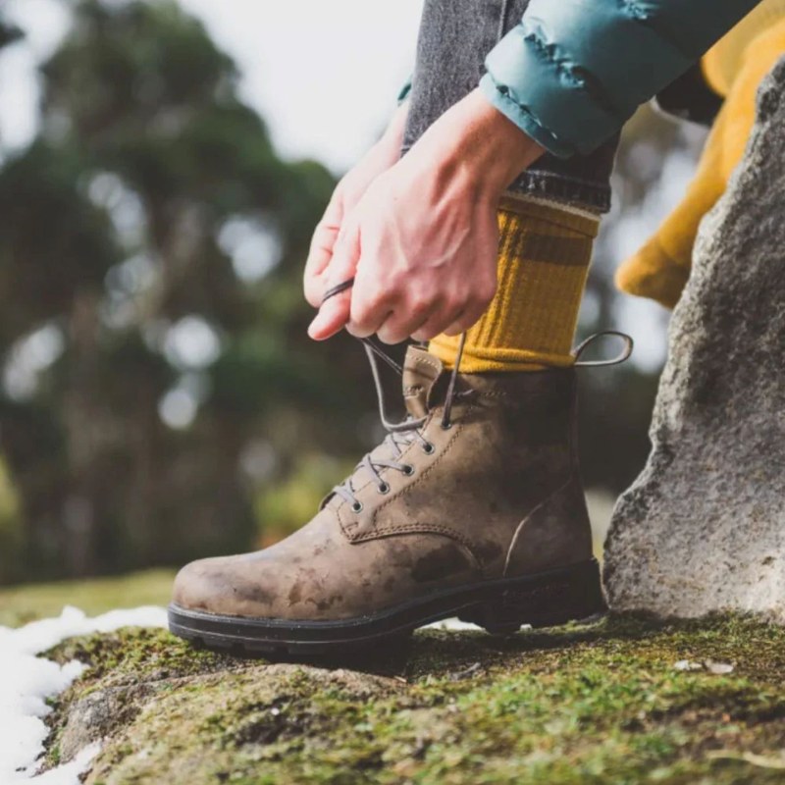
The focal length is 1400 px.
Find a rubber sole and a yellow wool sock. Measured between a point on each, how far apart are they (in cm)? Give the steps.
Rubber sole: at (410, 614), depth ≈ 97.2 cm
Yellow wool sock: at (531, 291), depth ≈ 99.4 cm
Offset in the image plane ≈ 24.2 cm
Depth offset = 99.4 - 97.2 = 2.2 cm
Total distance = sqrt(offset in the image plane^2 + depth offset^2) = sqrt(24.2^2 + 2.2^2) = 24.3 cm
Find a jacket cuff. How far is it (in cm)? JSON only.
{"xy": [545, 97], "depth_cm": 83.9}
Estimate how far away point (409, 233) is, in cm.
85.6
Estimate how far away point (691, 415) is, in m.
1.05
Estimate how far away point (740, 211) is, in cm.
101.4
